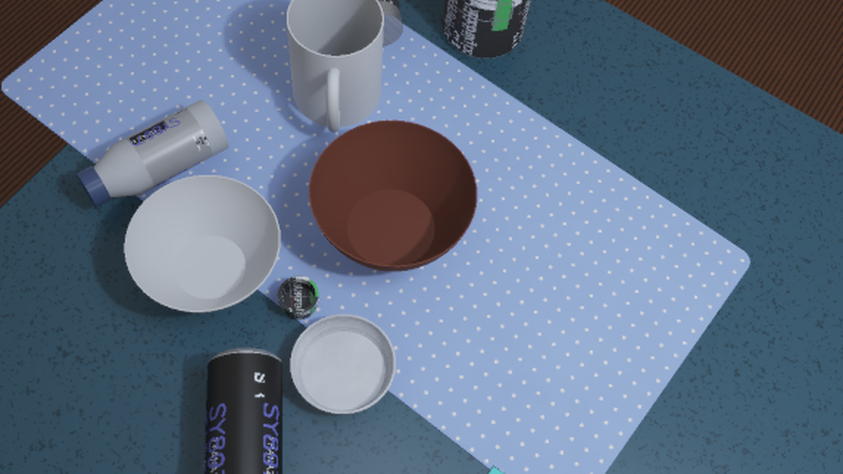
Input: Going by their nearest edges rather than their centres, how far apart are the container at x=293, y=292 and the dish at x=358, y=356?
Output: Approx. 12 mm
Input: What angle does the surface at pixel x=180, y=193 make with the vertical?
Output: Approx. 27 degrees
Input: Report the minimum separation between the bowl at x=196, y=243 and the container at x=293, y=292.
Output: Approx. 17 mm
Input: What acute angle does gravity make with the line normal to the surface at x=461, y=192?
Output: Approx. 67 degrees
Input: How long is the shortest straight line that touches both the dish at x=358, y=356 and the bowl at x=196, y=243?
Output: Approx. 47 mm
